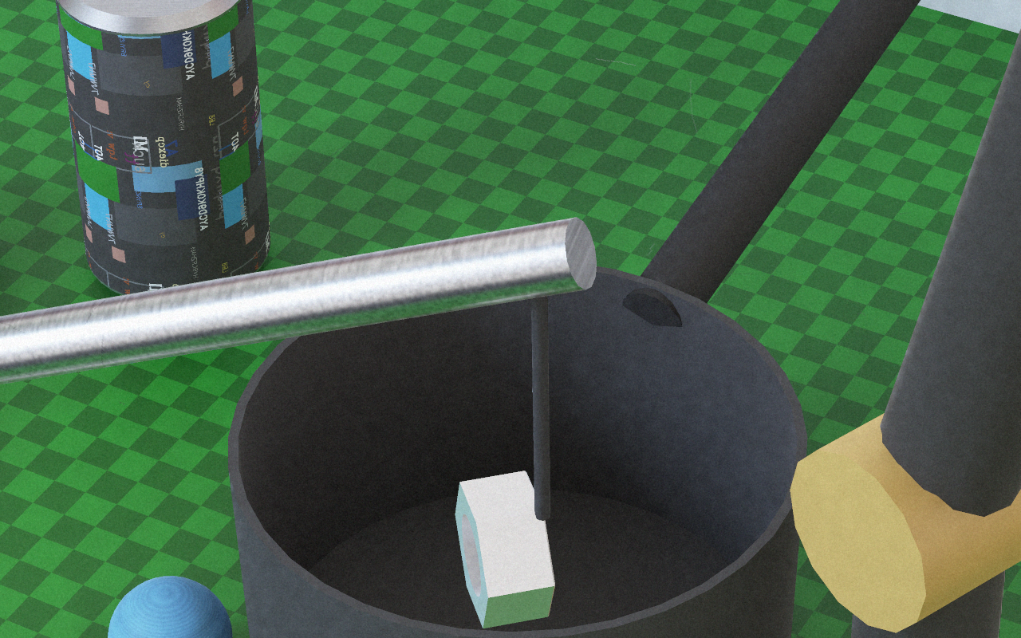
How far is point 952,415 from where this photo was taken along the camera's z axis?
33.92 inches

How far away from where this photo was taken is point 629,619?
94.1cm

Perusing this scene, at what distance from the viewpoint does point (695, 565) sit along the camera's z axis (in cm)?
109.1

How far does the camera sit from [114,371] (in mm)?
1178

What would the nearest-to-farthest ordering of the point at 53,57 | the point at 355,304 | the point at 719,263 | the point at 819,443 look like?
the point at 355,304, the point at 719,263, the point at 819,443, the point at 53,57

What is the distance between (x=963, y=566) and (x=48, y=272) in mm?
443

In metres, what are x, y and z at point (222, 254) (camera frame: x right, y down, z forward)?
(-0.101, -0.023, 1.194)

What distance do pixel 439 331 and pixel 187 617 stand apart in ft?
0.403

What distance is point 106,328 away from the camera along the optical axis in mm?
662

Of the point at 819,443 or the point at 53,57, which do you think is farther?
the point at 53,57

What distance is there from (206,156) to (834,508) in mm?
338

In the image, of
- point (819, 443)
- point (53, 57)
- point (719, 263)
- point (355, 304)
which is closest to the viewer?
point (355, 304)

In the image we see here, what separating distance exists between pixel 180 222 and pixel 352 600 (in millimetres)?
265

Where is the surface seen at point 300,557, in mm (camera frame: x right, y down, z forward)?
(-67, 76, 1083)

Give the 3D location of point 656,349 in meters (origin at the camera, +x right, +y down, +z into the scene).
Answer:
(0.046, 0.010, 1.070)

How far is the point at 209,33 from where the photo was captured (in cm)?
113.7

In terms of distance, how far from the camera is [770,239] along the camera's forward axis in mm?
1230

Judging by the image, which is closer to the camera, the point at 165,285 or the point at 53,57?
the point at 165,285

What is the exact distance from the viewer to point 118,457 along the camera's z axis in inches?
44.99

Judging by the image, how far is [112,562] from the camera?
1.103 metres

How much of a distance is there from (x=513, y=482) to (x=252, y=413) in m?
0.354

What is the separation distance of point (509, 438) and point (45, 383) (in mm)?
173

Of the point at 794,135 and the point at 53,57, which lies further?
the point at 53,57
